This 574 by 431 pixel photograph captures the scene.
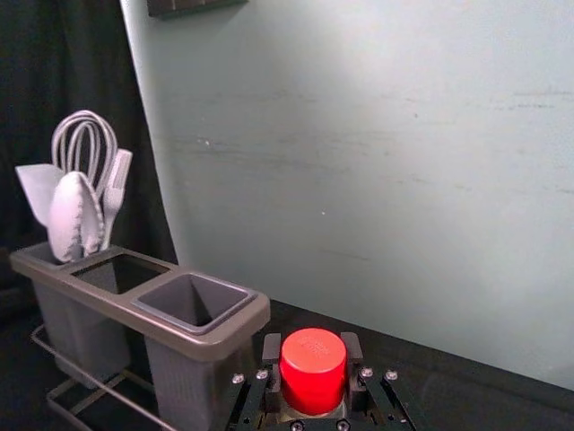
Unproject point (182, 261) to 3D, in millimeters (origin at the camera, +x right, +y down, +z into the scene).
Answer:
(-315, 138, 1074)

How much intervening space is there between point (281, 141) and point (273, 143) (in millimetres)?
21

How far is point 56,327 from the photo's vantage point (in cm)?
30.4

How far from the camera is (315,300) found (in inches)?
33.99

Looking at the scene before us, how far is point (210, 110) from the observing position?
0.847 metres

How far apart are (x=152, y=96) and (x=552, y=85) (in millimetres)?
856

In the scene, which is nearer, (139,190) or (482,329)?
(482,329)

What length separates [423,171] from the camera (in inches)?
25.31

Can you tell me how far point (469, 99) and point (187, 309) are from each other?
0.550 meters

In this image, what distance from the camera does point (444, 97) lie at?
58.9cm

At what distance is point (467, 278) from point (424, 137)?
0.277 meters

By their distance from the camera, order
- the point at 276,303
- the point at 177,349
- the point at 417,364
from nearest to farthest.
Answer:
the point at 177,349, the point at 417,364, the point at 276,303

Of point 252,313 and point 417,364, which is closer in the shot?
point 252,313

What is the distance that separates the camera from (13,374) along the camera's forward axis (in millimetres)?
382

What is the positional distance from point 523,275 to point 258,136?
23.01 inches

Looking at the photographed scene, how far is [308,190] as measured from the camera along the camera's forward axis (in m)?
0.777

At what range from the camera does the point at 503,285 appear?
634 millimetres

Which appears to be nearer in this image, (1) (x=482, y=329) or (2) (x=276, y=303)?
(2) (x=276, y=303)

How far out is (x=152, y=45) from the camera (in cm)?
87.4

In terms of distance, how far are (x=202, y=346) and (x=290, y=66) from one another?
0.645 meters

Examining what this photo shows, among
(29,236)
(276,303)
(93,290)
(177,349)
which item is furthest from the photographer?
(29,236)

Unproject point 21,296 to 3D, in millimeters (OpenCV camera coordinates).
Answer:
(-386, 117, 509)

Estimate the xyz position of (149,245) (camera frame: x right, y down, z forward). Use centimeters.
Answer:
(-36.4, 7.8, 93.6)
